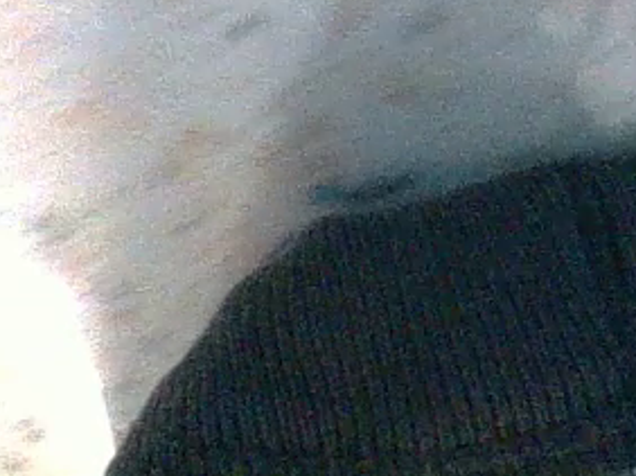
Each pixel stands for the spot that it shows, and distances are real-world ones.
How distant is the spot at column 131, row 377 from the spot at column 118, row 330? 0.5 centimetres
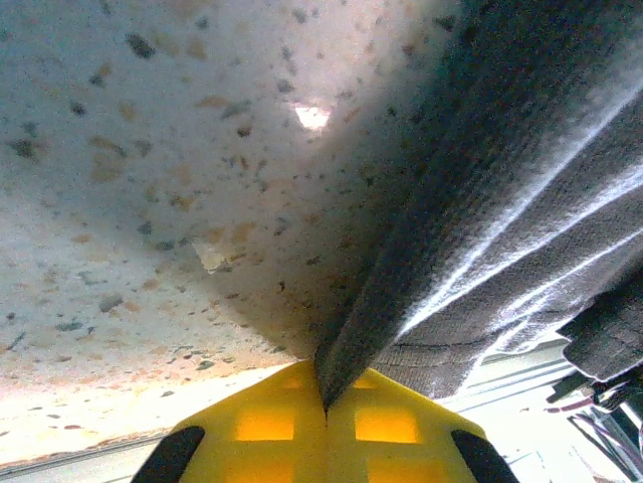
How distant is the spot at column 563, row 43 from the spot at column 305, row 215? 3.9 centimetres
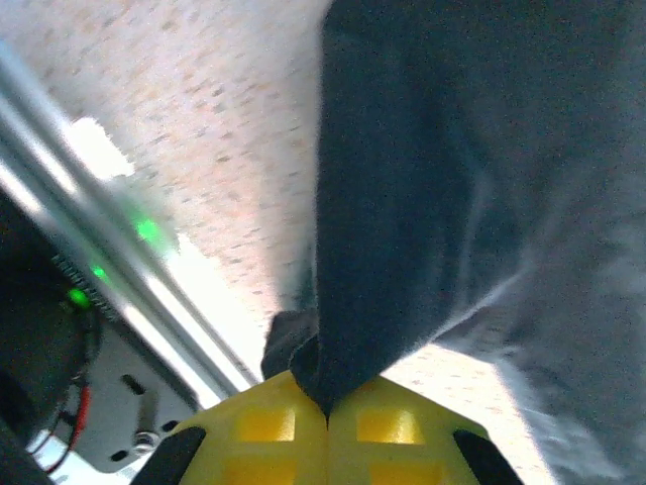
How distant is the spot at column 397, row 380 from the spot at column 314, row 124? 16.9 centimetres
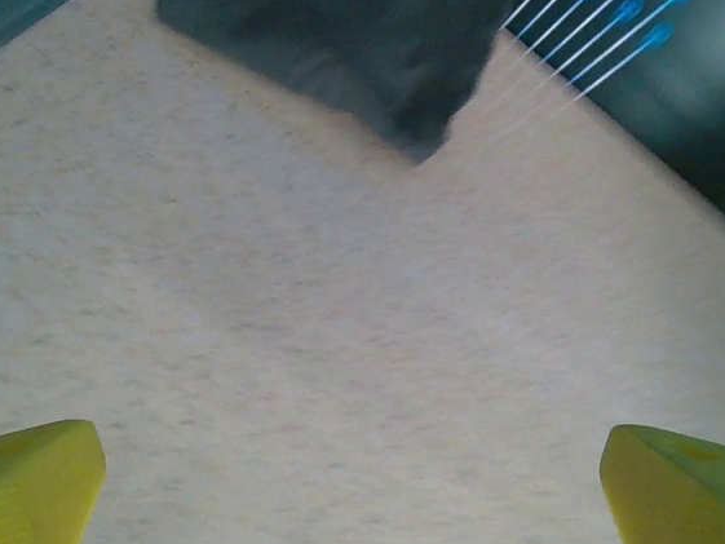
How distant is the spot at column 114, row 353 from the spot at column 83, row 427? 19.8 centimetres
